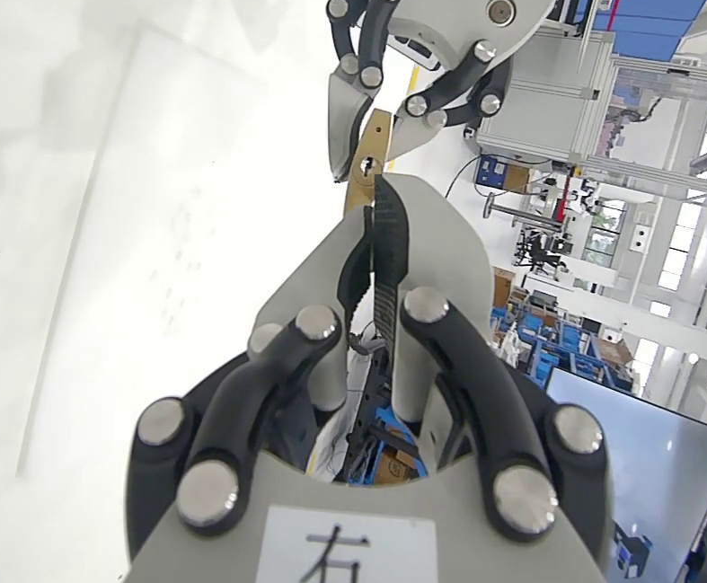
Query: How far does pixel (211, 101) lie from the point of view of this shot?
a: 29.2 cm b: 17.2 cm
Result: a
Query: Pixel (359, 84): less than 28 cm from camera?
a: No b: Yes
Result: b
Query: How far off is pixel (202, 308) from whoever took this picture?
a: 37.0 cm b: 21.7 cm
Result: a
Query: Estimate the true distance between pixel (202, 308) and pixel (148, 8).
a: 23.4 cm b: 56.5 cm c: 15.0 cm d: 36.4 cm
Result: a
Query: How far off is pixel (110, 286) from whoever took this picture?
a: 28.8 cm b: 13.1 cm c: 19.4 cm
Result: a
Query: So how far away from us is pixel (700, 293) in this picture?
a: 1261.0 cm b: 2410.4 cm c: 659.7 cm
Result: c
